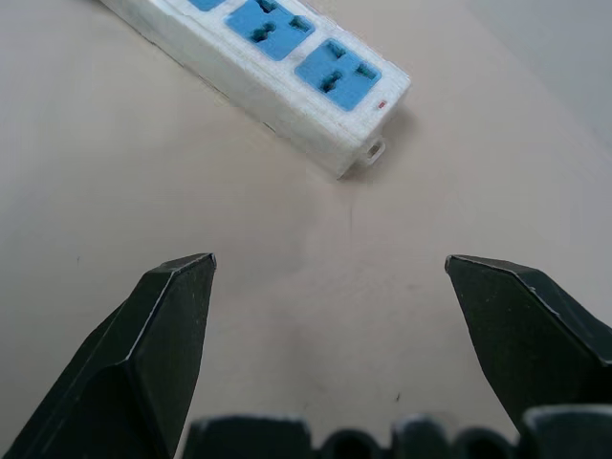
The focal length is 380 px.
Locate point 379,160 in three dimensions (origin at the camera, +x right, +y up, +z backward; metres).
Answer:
(0.045, 0.040, -0.220)

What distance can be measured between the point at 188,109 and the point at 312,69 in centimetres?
7.1

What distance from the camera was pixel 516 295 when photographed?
72 millimetres

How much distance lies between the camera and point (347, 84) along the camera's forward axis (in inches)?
7.44

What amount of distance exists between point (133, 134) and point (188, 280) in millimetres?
141

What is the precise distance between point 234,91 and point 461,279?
15.4cm

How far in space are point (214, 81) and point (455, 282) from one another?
6.53 inches

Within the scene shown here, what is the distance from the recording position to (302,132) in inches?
7.53

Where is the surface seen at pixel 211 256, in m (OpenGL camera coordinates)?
(-0.025, -0.008, -0.105)

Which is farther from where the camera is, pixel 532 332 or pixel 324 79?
pixel 324 79

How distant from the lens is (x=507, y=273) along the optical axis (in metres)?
0.076

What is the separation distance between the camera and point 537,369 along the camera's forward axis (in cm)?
6.7

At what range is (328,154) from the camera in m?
0.192

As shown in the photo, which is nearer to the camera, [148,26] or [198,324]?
[198,324]

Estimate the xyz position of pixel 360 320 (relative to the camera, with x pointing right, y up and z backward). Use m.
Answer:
(0.028, -0.044, -0.180)

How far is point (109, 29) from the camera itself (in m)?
0.213

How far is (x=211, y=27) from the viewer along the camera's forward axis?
0.605 feet

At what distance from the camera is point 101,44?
0.685 ft

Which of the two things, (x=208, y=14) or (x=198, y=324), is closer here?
(x=198, y=324)

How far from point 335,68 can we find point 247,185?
0.075m

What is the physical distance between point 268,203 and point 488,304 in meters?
0.131
